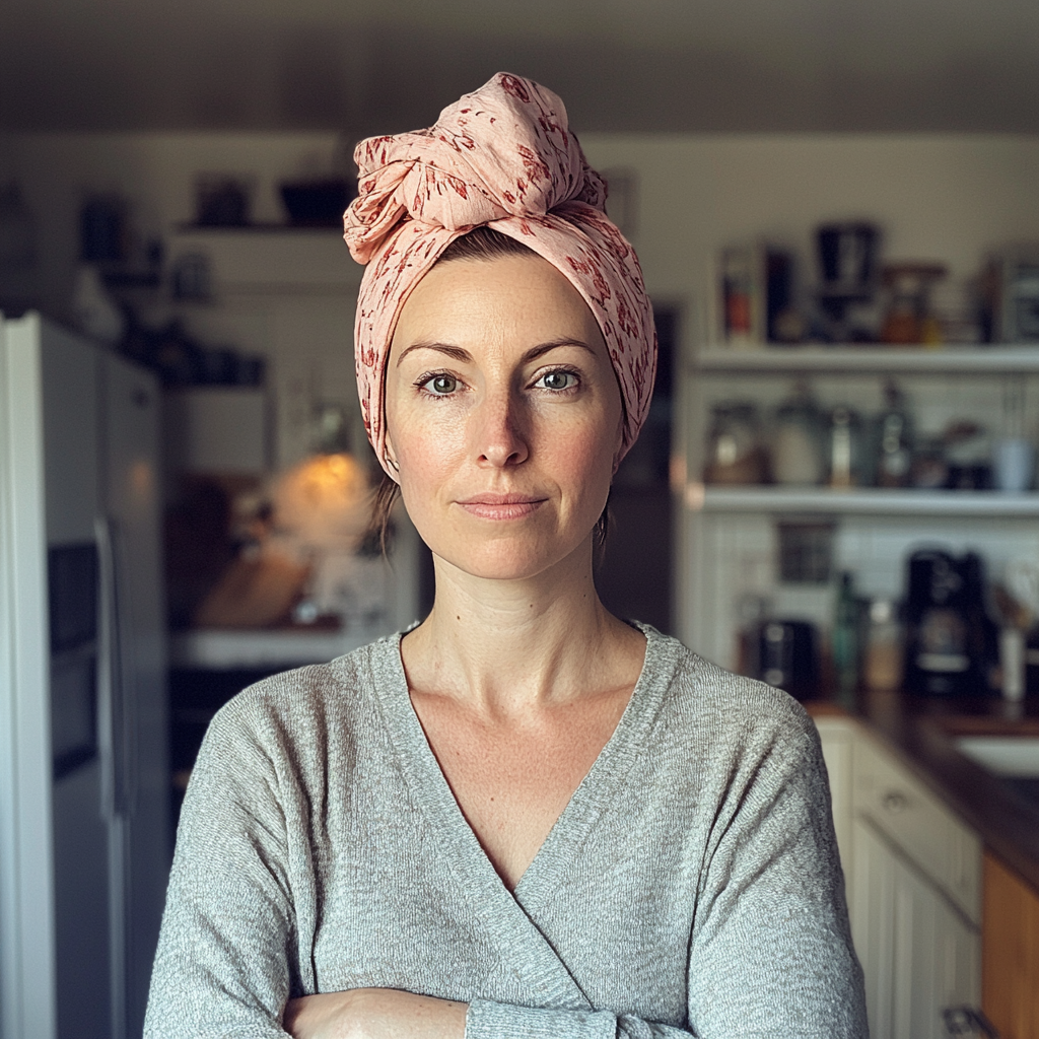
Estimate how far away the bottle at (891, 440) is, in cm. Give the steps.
Opposite edges: (893, 381), (893, 487)
Real size ≈ 36.0 cm
Size in the image = 487 - 381 = 106 px
Focal length ≈ 1040 px
Distance = focal length · real size / size in the image = 1040 · 36.0 / 106 = 353.2 cm
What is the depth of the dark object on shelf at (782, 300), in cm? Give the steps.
Opposite edges: (785, 250), (787, 342)
Real size ≈ 31.6 cm
Size in the image = √((787 - 785)² + (342 - 250)²) = 92 px
Distance = focal length · real size / size in the image = 1040 · 31.6 / 92 = 357.2 cm
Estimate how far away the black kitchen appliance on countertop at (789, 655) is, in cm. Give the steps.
Opposite edges: (798, 620), (799, 699)
Real size ≈ 25.8 cm
Size in the image = √((799 - 798)² + (699 - 620)²) = 79 px
Distance = focal length · real size / size in the image = 1040 · 25.8 / 79 = 339.6 cm
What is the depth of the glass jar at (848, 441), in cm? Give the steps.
Opposite edges: (846, 406), (846, 487)
Real size ≈ 27.3 cm
Size in the image = 487 - 406 = 81 px
Distance = focal length · real size / size in the image = 1040 · 27.3 / 81 = 350.5 cm
